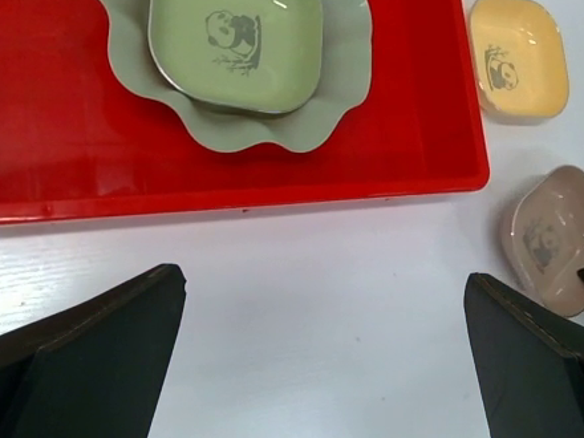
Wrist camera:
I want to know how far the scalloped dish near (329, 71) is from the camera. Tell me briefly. Estimated at 45.7 centimetres.
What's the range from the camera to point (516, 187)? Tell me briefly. Somewhere near 58.1 centimetres.
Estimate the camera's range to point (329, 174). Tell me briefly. Close to 49.1 centimetres.
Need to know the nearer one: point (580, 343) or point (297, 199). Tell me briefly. Point (580, 343) is nearer.
